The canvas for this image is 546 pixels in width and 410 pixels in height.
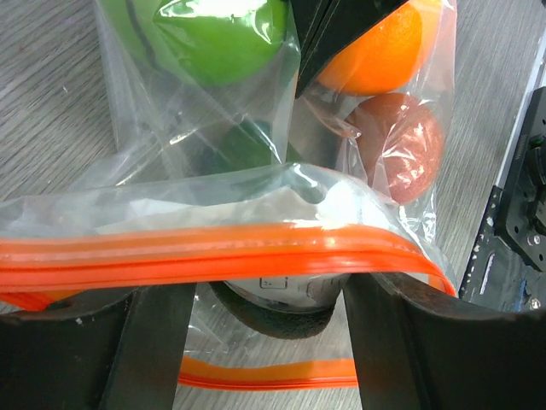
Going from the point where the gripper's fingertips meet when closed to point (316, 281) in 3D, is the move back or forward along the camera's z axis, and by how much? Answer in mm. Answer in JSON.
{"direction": "back", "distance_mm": 46}

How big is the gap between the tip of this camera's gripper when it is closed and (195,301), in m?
0.046

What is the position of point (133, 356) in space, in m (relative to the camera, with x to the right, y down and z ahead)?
(-0.033, 0.036, 0.079)

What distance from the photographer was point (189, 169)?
16.5cm

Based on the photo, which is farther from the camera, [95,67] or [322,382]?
[322,382]

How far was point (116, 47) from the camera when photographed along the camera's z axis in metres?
0.160

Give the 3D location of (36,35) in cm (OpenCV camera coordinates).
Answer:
(-10.6, -7.6, 14.7)

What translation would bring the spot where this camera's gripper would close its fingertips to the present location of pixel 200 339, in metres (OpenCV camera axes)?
(-0.032, 0.046, 0.008)

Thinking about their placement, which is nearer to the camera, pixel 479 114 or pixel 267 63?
pixel 267 63

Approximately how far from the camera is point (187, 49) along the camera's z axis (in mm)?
121

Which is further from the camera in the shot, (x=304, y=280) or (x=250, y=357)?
(x=250, y=357)

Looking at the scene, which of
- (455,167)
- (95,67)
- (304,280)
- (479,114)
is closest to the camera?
(304,280)

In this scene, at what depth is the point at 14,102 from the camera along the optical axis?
0.139 meters

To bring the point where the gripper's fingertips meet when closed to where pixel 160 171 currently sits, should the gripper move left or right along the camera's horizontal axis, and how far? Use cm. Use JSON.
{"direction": "left", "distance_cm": 5.2}

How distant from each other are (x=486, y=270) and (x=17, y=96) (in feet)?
1.066

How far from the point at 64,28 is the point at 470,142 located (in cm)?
30.3

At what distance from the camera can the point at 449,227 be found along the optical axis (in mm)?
256

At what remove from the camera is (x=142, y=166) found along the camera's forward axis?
0.157 m

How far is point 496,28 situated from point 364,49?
299 millimetres

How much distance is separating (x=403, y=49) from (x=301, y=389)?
180 mm

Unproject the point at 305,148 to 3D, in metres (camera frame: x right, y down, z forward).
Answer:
(0.019, -0.035, 0.199)

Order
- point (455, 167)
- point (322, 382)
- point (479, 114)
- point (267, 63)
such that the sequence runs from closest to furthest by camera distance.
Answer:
point (267, 63)
point (322, 382)
point (455, 167)
point (479, 114)

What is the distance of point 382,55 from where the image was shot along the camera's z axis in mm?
157

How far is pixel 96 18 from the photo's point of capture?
161 mm

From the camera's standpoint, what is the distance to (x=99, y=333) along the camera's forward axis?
0.209 feet

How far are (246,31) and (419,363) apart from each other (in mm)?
117
